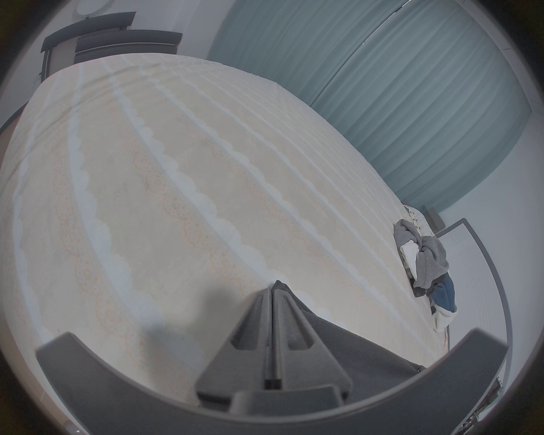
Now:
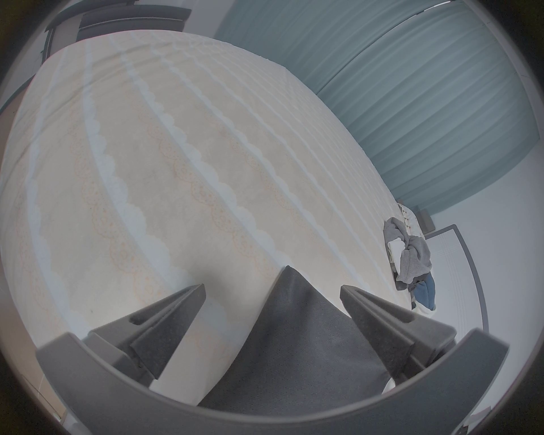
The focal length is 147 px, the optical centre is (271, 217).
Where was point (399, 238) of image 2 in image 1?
[411, 240]
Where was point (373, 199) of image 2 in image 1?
[378, 202]
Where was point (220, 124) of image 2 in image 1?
[203, 133]
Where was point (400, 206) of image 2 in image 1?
[407, 207]
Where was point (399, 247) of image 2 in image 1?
[413, 250]
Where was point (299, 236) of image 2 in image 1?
[297, 249]
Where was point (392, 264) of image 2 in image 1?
[407, 270]
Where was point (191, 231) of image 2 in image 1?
[159, 249]
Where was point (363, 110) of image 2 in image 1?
[357, 116]
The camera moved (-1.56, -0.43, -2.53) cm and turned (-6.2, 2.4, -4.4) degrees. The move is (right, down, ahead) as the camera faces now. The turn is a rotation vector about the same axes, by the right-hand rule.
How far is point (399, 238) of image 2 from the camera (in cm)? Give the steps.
In image 1: (411, 240)
Lens distortion: too large to triangulate
Estimated depth ~ 37.0 cm
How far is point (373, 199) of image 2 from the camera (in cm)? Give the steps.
In image 1: (378, 202)
Lens distortion: too large to triangulate
Estimated depth ~ 46.5 cm
